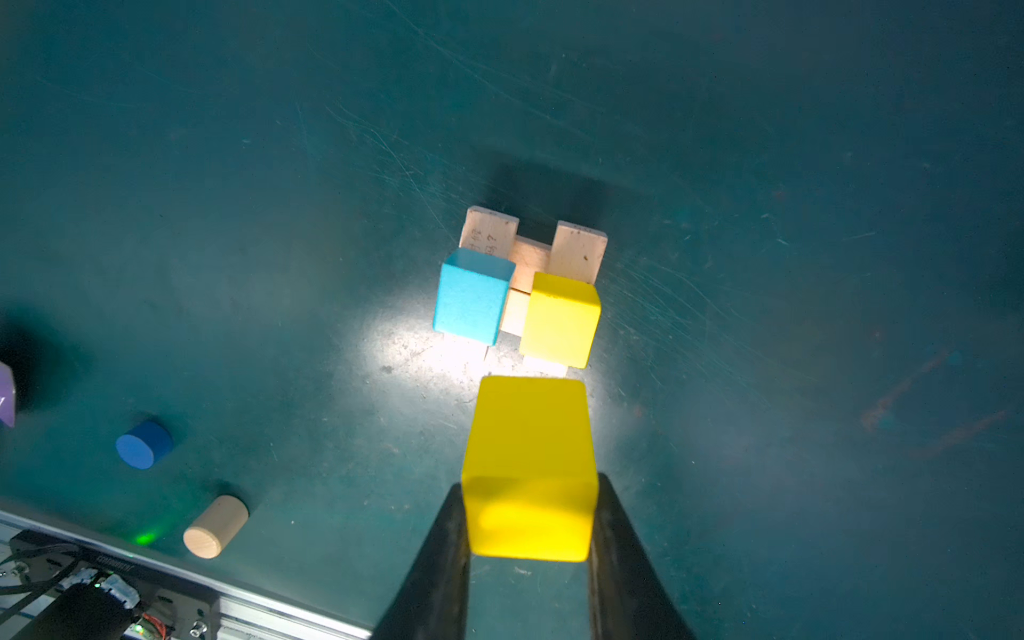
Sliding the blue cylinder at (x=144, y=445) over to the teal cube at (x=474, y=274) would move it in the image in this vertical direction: up.
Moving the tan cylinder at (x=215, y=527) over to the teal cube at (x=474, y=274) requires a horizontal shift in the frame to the right.
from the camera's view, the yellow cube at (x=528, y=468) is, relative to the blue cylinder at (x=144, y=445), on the right.
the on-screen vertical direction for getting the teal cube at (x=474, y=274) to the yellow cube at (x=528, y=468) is down
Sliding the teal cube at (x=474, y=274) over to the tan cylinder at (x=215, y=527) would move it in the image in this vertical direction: down.
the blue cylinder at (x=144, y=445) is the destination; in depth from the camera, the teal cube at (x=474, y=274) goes farther
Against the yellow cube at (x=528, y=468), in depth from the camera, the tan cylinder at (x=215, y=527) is farther.
